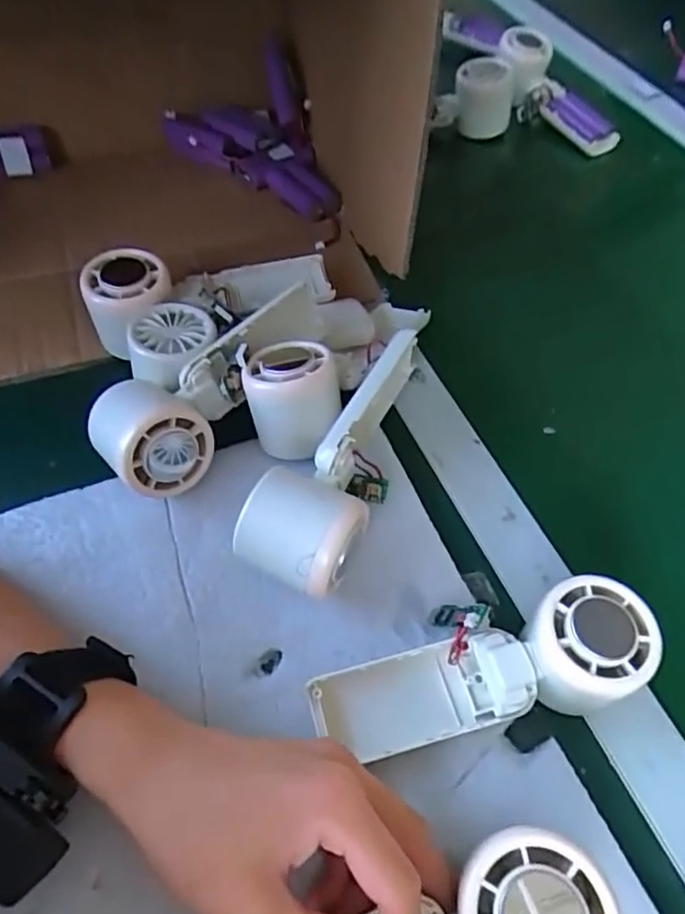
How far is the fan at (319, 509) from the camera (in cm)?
36.2
